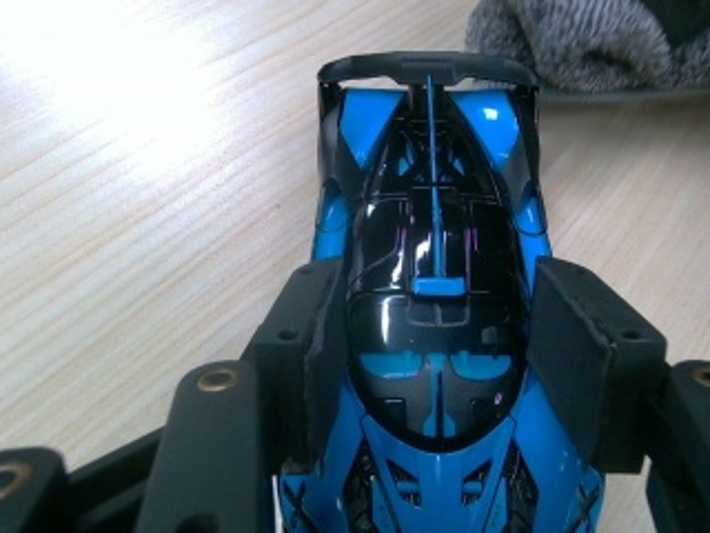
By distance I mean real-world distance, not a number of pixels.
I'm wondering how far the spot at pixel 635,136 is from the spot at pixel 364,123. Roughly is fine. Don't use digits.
Eleven centimetres
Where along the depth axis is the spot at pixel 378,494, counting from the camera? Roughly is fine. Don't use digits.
Eight centimetres
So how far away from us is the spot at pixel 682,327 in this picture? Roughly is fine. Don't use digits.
Thirteen centimetres
